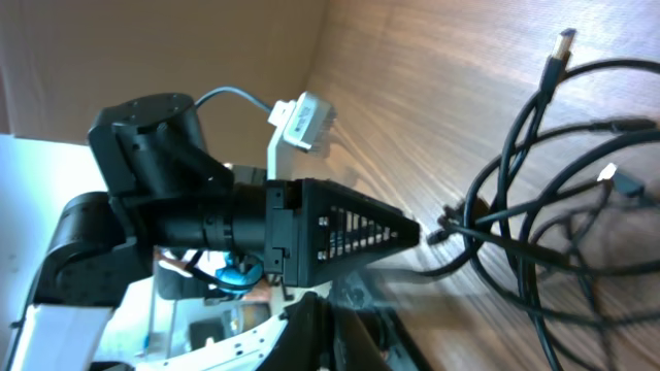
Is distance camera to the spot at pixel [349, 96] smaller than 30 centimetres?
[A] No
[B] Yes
[A] No
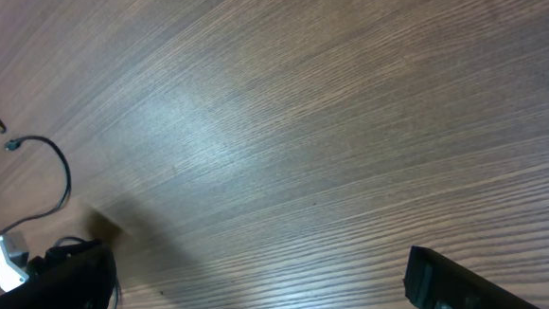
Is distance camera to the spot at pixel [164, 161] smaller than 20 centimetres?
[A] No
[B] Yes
[A] No
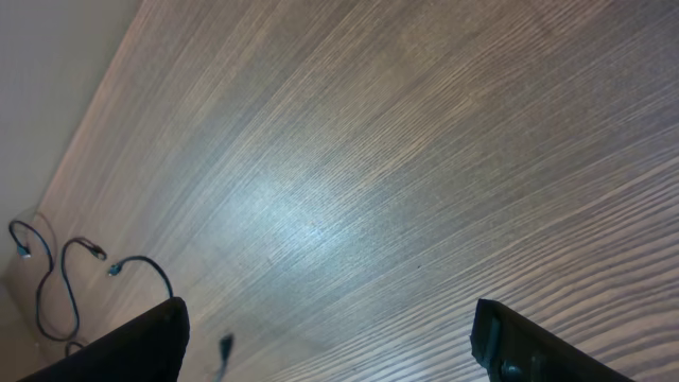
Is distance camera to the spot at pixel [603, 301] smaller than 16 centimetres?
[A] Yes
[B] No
[B] No
